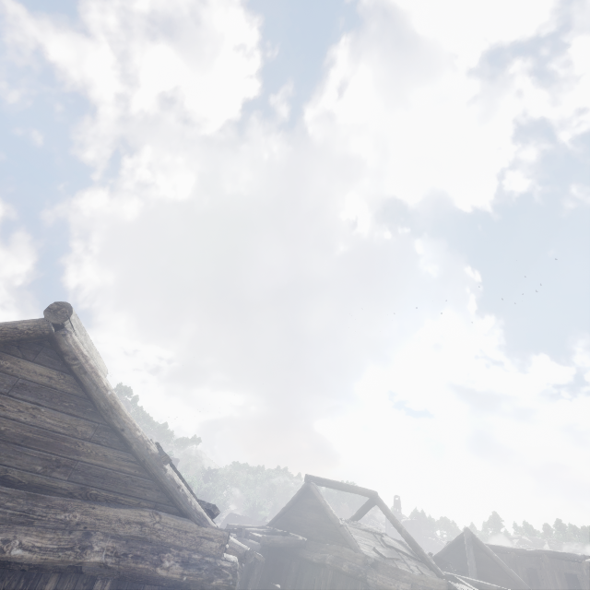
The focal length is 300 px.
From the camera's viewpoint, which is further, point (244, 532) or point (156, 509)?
point (244, 532)

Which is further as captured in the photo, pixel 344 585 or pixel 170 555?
pixel 344 585

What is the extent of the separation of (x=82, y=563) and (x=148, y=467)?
1386 millimetres

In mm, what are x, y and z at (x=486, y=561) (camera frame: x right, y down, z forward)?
(12786, 17839, 19719)

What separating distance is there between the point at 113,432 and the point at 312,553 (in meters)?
13.9

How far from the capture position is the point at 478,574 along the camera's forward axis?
19.7 meters

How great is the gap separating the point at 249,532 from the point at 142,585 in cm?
1398

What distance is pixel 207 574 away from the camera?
498cm

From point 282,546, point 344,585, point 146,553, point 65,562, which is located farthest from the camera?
point 282,546

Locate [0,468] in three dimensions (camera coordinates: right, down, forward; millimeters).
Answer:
(-4567, 2695, 4574)

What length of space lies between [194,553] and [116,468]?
200 cm

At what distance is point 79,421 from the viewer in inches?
206

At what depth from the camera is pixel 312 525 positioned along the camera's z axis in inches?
601

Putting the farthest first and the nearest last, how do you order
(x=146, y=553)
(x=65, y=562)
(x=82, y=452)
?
(x=82, y=452), (x=146, y=553), (x=65, y=562)

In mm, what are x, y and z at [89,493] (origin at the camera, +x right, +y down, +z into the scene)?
(-3422, 3315, 4922)

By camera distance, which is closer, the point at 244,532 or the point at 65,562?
the point at 65,562

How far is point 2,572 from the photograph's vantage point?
4051 mm

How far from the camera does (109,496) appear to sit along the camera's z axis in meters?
5.02

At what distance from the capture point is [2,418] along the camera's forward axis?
480 centimetres

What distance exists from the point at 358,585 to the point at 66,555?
1212 cm

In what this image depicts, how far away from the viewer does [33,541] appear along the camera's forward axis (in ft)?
13.9

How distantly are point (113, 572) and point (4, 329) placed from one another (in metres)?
4.33

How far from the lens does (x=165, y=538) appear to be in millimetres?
5016
